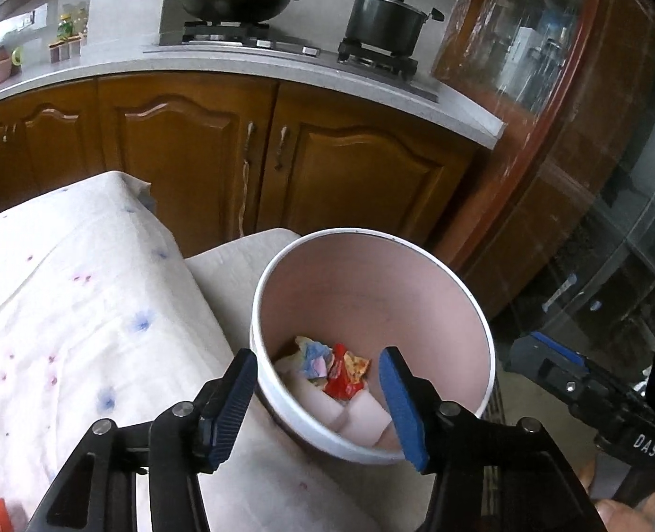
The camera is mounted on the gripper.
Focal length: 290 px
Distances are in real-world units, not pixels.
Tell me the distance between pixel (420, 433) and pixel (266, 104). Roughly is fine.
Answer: 61 centimetres
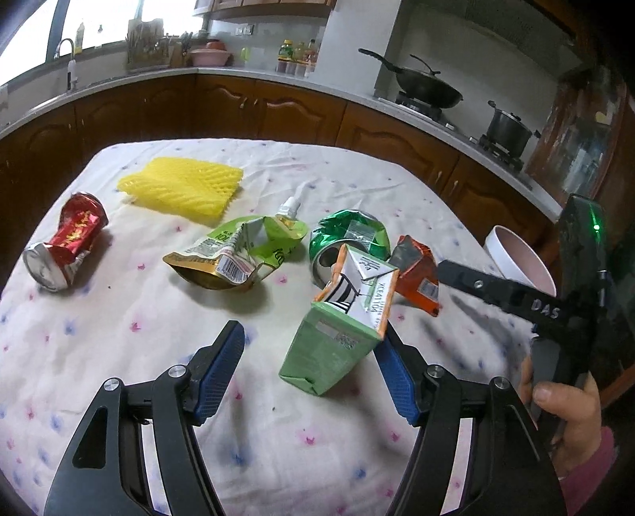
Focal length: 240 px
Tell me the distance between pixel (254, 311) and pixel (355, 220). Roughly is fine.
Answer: 13 centimetres
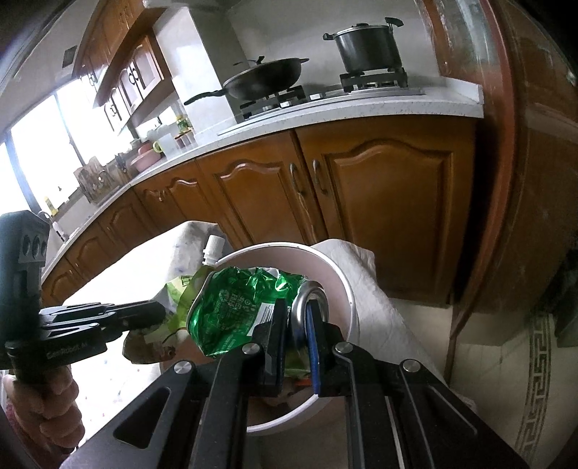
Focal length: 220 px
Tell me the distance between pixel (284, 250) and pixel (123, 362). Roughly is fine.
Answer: 28 centimetres
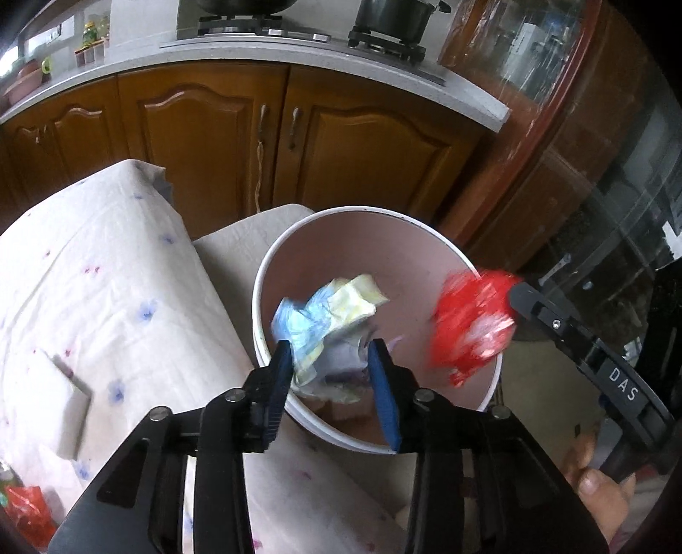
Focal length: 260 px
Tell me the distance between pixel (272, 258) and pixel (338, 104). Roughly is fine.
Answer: 46 centimetres
